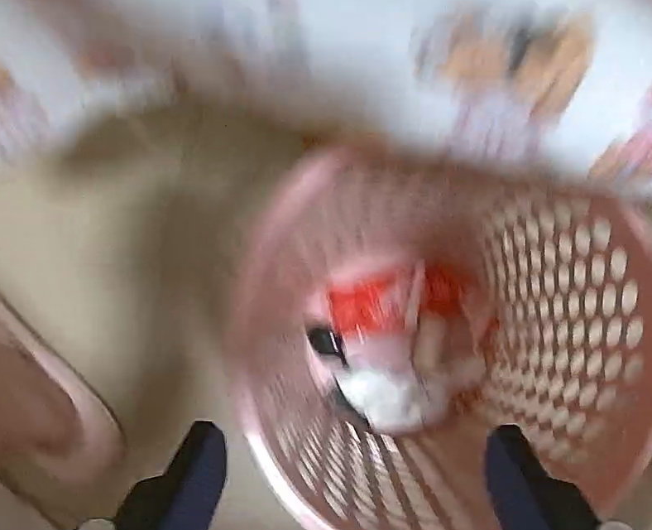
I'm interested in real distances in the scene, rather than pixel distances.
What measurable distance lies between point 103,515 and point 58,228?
27.2cm

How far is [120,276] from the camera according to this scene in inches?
17.09

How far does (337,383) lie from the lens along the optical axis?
0.425 m

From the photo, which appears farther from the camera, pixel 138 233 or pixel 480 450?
pixel 138 233

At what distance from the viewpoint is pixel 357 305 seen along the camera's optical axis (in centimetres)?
43.4

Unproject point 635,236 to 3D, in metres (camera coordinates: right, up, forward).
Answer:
(0.168, 0.018, 0.241)

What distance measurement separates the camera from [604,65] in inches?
3.49

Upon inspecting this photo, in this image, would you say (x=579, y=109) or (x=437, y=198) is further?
(x=437, y=198)

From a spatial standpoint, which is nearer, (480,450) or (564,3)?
(564,3)

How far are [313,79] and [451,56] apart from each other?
0.093ft

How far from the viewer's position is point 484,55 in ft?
0.297

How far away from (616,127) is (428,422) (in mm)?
361

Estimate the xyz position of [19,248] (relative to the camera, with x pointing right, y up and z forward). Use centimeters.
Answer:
(-29.8, 2.1, 43.0)

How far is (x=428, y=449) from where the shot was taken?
387mm

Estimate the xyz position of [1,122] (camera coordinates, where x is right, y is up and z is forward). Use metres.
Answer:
(-0.110, 0.050, 0.142)

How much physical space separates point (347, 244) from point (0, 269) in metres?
0.338

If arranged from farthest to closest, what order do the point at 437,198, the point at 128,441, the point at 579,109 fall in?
the point at 128,441, the point at 437,198, the point at 579,109

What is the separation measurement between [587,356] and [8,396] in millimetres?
422

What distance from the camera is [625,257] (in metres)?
0.254

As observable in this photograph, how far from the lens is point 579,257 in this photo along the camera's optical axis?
0.961 ft

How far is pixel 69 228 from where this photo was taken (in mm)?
435

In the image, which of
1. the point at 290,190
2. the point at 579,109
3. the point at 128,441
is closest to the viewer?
the point at 579,109

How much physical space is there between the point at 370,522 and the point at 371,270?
9.23 inches
